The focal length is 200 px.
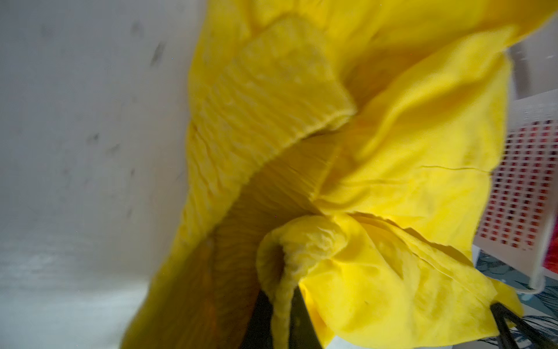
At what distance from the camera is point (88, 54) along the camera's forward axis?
0.077 meters

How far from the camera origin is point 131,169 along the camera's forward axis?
90 mm

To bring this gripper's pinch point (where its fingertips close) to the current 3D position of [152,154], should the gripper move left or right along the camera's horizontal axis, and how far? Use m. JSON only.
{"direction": "left", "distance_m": 0.059}

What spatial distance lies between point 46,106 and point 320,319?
0.181m

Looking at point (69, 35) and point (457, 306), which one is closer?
point (69, 35)

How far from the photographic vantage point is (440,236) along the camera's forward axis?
0.704ft

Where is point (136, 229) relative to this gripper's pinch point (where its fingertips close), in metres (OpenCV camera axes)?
(-0.068, -0.024, 0.002)

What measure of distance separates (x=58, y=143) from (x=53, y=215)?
0.091ft

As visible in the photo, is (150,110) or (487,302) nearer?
(150,110)

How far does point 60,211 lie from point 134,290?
0.160 feet

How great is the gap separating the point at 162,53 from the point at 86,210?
72 mm

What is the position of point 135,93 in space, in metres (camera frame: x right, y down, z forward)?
(-0.063, -0.032, 0.086)

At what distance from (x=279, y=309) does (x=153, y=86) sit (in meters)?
0.102

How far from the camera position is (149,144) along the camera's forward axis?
92 mm

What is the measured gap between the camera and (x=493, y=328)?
0.940 feet

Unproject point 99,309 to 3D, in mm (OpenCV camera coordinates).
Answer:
(-85, 62, 94)

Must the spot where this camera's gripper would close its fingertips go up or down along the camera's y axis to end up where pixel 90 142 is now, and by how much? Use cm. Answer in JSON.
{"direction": "up", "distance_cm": 6.2}

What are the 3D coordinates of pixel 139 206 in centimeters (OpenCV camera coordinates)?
(-6.7, 1.6, 9.5)

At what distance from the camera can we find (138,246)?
98mm

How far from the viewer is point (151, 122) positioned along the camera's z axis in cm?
9.1

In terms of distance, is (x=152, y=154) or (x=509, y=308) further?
(x=509, y=308)

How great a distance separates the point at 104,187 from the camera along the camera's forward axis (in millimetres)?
86

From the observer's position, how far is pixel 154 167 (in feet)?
0.312

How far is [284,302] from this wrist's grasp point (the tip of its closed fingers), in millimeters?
23

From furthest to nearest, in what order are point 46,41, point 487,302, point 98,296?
point 487,302, point 98,296, point 46,41

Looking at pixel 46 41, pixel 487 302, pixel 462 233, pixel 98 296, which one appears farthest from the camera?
pixel 487 302

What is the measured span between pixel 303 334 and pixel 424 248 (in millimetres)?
194
